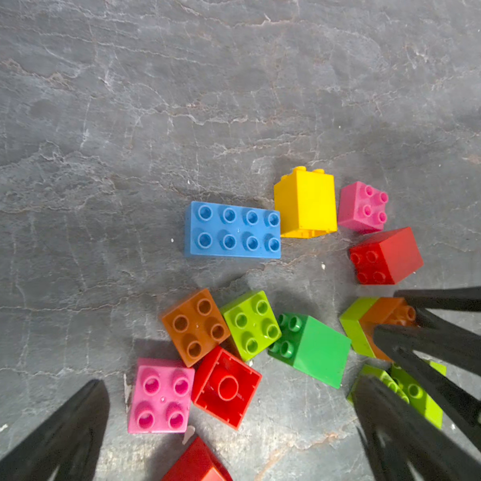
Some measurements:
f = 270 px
The left/right displacement of the pink square plastic brick at (160,395) relative to the tool tip is 37 mm to the left.
The left/right displacement of the loose lego relative to the tool tip is 15 mm to the right.
The left/right displacement of the red brick at (227,387) relative to the tool tip is 1 mm to the left.
Lining the jaws up with the blue eight-stud brick at (232,230) requires a translation of 2 mm to the right and 16 mm up.
Measured along the approach axis, the fingertips are short of the pink square plastic brick at (160,395) by 33 mm.
